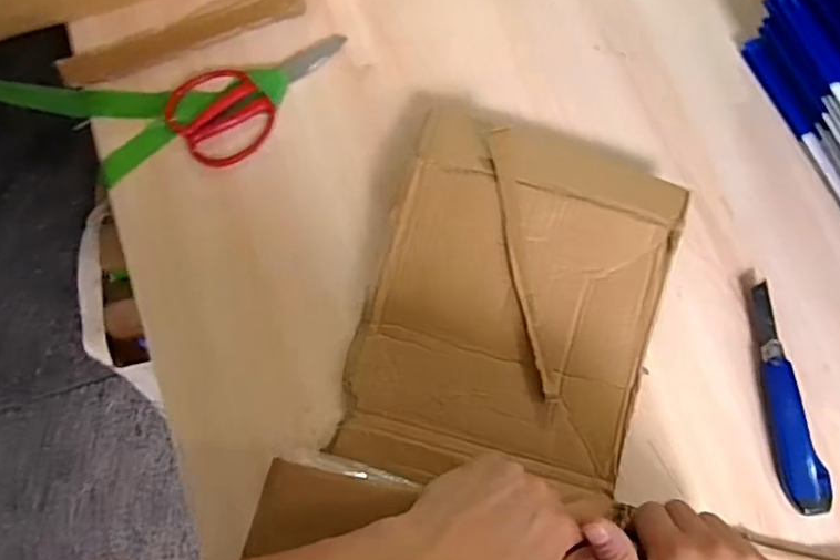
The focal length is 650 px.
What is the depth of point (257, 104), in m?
0.635
